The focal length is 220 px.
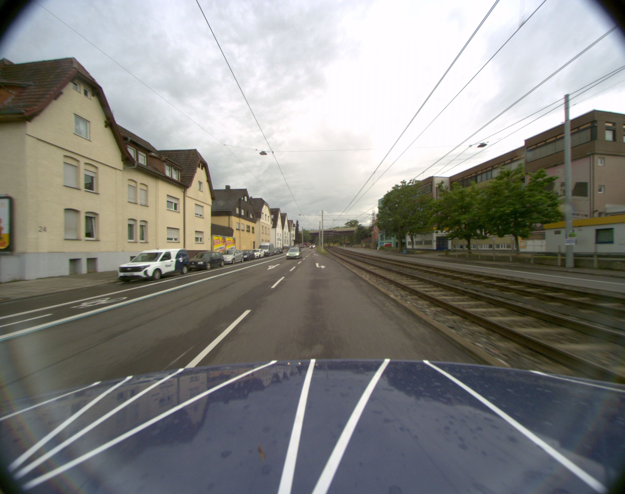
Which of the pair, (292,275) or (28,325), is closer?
(28,325)

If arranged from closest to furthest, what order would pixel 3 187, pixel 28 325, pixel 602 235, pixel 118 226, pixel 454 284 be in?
pixel 28 325 < pixel 454 284 < pixel 3 187 < pixel 118 226 < pixel 602 235

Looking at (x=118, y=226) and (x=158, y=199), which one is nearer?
(x=118, y=226)

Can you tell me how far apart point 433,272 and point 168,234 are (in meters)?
23.7

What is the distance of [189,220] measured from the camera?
24490 mm

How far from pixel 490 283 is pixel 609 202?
31133mm

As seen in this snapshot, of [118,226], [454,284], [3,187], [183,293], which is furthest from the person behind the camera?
[118,226]

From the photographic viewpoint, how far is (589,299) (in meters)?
7.10

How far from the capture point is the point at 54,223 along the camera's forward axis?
12.4 m

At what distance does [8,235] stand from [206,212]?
57.2 ft

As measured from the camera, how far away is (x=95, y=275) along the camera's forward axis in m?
14.1

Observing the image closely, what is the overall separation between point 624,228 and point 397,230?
108 feet

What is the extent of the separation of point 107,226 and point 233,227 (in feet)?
70.6

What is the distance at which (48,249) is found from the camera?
12.2m

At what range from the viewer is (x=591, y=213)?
25142mm

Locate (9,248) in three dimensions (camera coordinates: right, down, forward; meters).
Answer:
(-15.40, -0.06, 11.09)

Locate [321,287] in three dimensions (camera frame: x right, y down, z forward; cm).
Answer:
(33, 172, 988)

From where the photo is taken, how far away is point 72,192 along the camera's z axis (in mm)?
13287

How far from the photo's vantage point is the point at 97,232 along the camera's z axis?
14.8 meters

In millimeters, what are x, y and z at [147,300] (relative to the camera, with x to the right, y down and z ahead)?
(-5931, 1826, 7851)

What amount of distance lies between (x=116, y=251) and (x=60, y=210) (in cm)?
414

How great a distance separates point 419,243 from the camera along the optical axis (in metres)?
52.2
